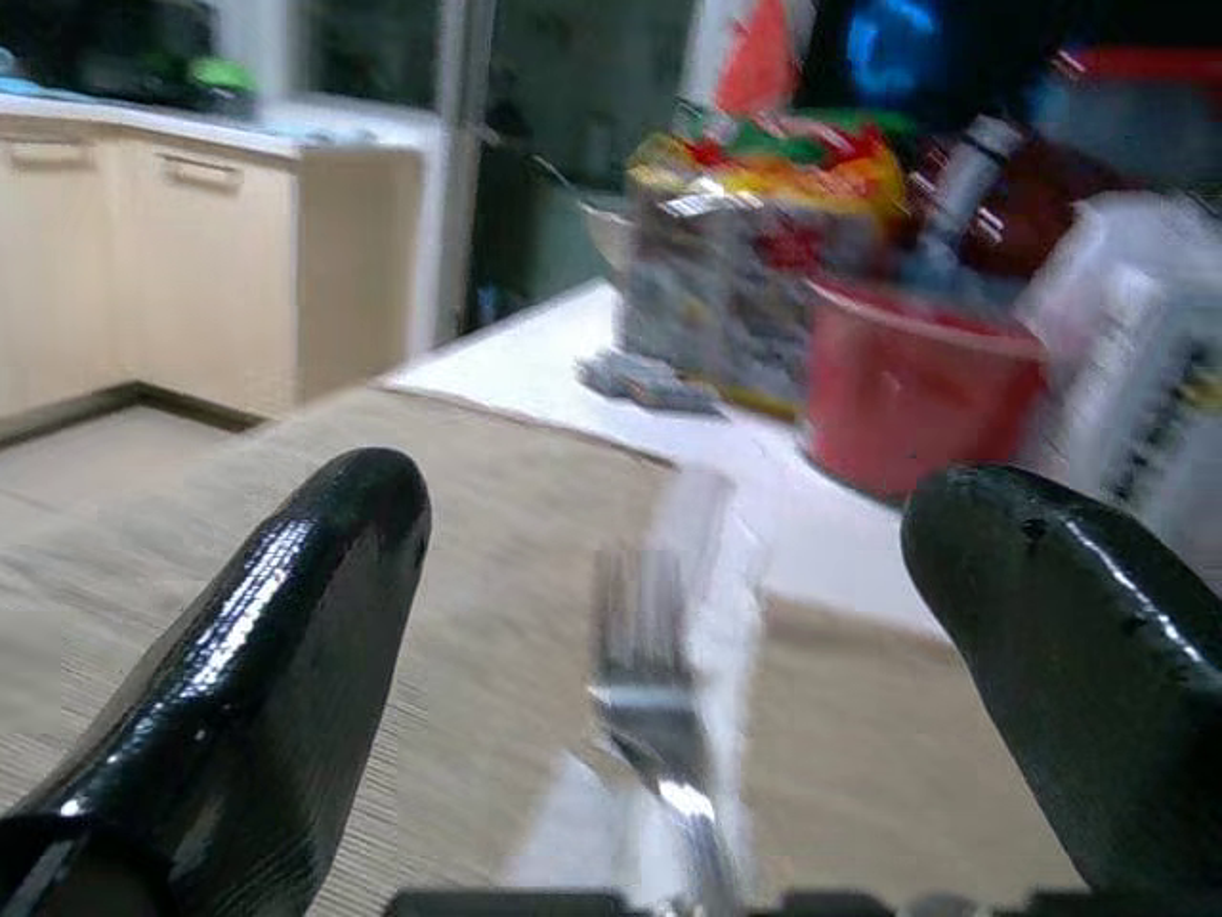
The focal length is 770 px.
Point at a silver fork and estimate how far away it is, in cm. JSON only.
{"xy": [642, 688], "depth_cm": 20.3}
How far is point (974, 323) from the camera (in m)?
0.325
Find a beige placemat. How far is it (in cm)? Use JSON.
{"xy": [485, 707], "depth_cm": 18.9}
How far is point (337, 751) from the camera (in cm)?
7.2
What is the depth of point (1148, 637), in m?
0.064
